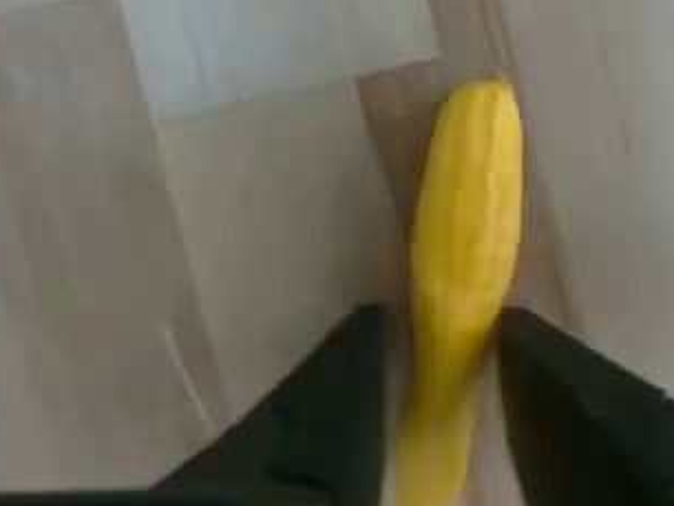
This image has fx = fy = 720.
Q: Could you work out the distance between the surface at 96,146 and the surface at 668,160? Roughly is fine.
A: around 9 cm
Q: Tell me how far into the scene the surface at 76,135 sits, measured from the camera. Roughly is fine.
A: around 11 cm
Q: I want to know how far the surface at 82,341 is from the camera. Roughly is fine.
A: around 11 cm
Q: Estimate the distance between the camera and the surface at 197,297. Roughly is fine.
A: around 11 cm
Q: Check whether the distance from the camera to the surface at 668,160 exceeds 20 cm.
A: nope
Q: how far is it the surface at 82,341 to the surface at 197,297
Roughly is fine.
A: around 2 cm
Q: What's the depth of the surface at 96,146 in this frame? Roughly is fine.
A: around 11 cm
